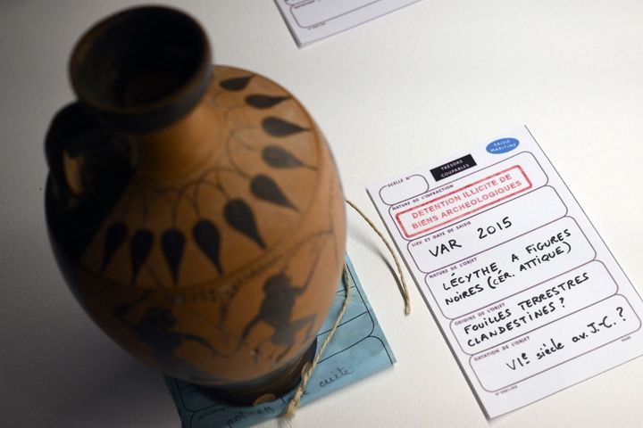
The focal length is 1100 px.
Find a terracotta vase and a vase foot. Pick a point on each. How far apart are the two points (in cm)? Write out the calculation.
Terracotta vase: pixel (193, 208), depth ≈ 43.0 cm
Vase foot: pixel (263, 383), depth ≈ 54.3 cm
Difference across the image ≈ 8.9 cm
Depth difference = 54.3 - 43.0 = 11.3 cm
Distance = √(difference across the image² + depth difference²) = √(8.9² + 11.3²) = 14.4 cm
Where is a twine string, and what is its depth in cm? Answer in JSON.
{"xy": [339, 316], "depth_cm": 56.8}
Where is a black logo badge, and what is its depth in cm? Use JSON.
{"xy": [453, 168], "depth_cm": 61.7}
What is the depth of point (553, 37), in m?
0.665
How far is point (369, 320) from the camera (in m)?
0.574
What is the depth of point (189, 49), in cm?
41.5
